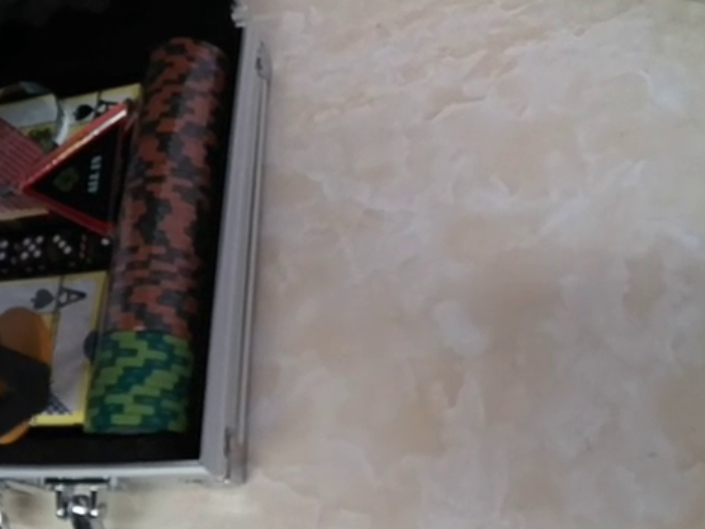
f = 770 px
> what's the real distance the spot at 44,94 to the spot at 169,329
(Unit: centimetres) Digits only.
15.8
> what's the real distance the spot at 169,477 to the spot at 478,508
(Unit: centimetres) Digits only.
10.8
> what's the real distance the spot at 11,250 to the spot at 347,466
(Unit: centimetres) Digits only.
18.3
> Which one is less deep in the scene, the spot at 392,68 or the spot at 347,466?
spot at 347,466
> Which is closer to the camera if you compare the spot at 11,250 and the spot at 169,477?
spot at 169,477
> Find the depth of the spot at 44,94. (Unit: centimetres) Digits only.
35.6
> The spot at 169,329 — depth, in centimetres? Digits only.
27.4
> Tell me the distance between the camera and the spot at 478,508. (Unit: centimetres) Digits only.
25.9
